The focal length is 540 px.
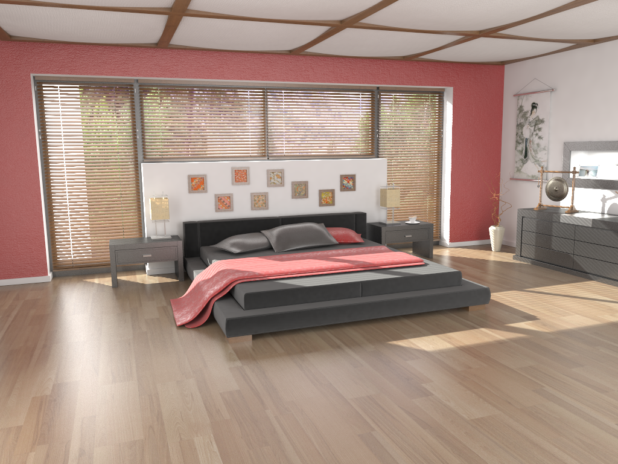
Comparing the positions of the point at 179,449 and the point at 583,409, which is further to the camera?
the point at 583,409

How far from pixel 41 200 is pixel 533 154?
573 centimetres

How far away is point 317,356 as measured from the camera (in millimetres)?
3446

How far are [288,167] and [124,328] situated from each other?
2.86 metres

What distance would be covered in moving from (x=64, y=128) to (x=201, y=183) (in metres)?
1.52

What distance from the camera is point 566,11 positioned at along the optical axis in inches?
166

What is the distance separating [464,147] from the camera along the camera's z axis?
279 inches

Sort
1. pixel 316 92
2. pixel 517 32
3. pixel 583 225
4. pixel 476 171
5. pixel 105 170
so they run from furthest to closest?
pixel 476 171
pixel 316 92
pixel 105 170
pixel 583 225
pixel 517 32

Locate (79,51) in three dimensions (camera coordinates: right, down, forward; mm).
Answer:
(-2310, -1817, 5397)

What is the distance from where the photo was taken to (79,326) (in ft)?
13.5

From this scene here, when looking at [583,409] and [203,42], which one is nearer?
[583,409]

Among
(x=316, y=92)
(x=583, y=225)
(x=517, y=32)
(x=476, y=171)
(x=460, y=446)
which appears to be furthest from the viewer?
(x=476, y=171)

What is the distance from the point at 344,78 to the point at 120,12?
2.99 m

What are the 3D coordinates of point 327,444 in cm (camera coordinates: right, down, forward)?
(8, 96, 242)

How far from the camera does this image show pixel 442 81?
6.85 m

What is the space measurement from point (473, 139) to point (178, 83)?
3.85 metres

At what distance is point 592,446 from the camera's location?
237cm

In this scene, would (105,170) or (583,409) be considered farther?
(105,170)

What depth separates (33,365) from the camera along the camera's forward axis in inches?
133

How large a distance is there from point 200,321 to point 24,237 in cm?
255

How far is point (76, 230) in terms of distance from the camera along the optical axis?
5.78 m

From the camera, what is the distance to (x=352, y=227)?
6.38m

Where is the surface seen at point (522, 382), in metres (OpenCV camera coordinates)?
(1.21, 0.85, 3.03)
